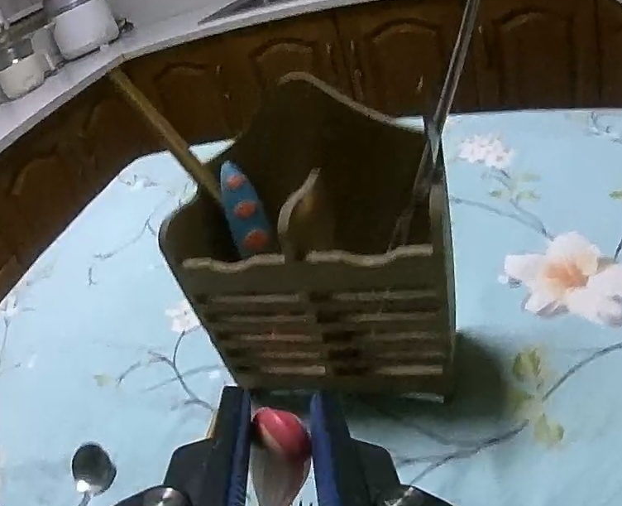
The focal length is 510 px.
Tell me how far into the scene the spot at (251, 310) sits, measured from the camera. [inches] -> 11.0
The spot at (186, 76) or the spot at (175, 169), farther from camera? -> spot at (186, 76)
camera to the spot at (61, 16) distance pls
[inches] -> 65.2
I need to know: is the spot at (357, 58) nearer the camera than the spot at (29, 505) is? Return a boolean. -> False
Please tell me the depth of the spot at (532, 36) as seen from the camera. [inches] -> 46.2
